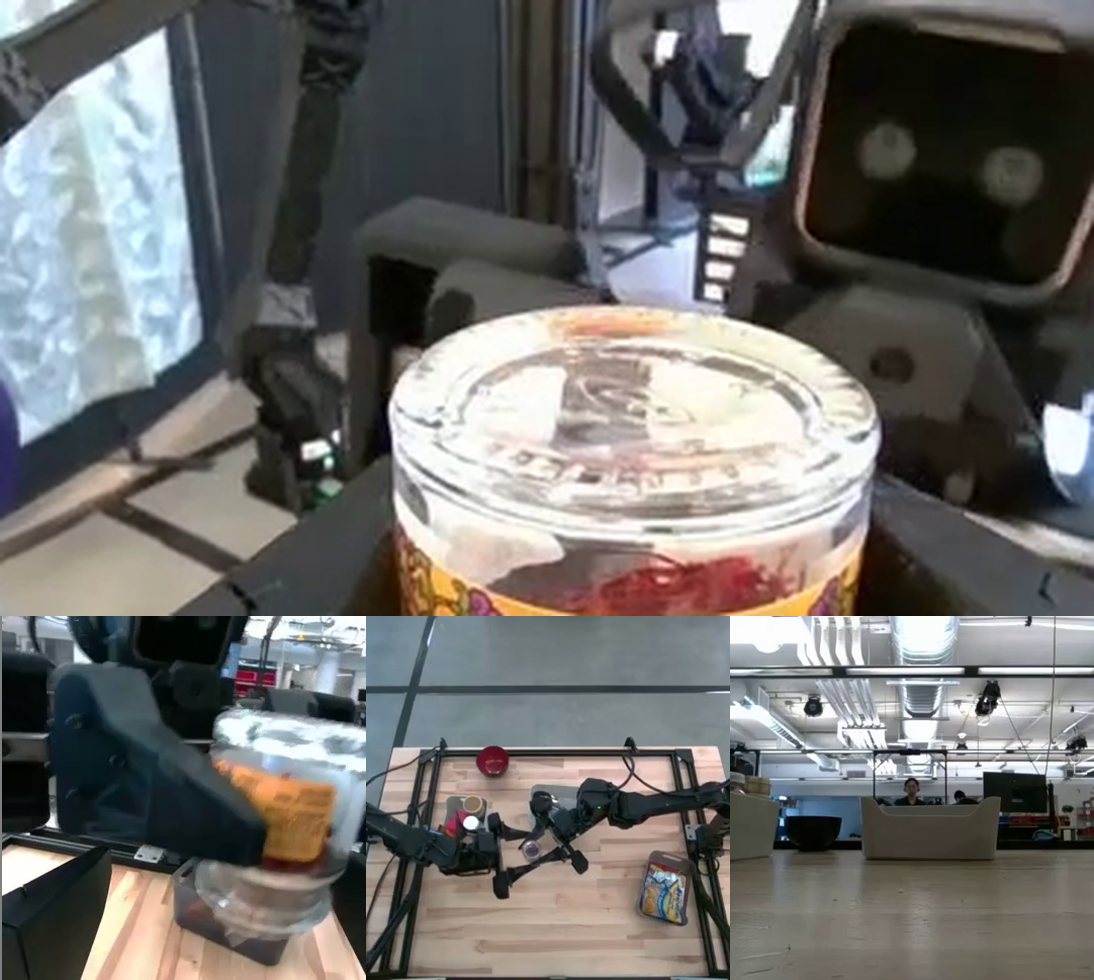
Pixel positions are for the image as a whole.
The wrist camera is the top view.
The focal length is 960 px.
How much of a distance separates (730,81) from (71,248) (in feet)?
5.326

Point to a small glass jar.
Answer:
(627, 552)

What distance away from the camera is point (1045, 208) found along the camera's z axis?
141mm

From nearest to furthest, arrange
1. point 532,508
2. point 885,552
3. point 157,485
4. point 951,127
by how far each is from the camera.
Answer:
point 532,508, point 885,552, point 951,127, point 157,485

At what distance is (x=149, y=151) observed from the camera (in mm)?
2577

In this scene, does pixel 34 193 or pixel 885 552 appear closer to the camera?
pixel 885 552

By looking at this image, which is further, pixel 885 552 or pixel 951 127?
pixel 951 127

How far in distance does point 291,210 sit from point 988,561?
2.132 feet

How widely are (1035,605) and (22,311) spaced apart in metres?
2.457

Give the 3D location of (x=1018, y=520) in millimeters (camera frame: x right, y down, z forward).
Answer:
(74, 34, 150)

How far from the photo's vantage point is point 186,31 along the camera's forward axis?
2714 millimetres

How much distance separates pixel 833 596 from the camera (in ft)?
0.233

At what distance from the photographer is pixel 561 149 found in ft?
1.685

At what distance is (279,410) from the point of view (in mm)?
720

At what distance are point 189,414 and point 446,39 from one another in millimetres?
1478

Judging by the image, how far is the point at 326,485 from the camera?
2.467 feet

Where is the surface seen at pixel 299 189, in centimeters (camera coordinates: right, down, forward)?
(-17.6, -8.4, 68.2)

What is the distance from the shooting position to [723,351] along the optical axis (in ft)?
0.280
